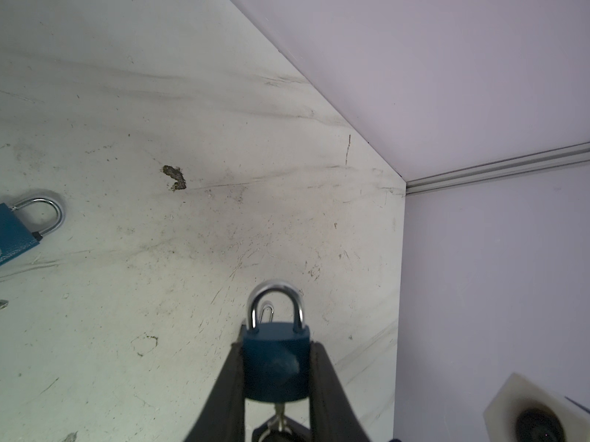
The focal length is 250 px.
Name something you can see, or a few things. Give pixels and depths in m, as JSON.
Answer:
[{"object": "table", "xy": [160, 95], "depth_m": 0.278}, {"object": "blue padlock", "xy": [274, 363], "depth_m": 0.082}]

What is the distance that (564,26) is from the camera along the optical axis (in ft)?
1.18

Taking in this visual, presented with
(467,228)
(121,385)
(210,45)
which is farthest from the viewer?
(467,228)

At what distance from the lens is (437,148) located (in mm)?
618

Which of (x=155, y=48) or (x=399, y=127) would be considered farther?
(x=399, y=127)

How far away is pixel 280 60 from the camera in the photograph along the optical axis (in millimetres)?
421

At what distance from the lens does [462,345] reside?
585 millimetres

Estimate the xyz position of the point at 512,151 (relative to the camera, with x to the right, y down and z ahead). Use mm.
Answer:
(481, -146, 588)

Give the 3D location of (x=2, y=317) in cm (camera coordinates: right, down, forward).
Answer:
(-22.9, 7.1, 18.0)

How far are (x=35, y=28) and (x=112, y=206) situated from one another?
161 mm

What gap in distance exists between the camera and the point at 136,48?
26.5cm

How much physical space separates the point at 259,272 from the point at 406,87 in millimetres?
417

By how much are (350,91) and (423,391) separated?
0.65m

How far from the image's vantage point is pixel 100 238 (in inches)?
8.95

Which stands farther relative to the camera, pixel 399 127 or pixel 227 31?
pixel 399 127

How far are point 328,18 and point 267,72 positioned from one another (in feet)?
0.39

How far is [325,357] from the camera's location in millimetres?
84

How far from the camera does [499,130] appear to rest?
1.773 ft
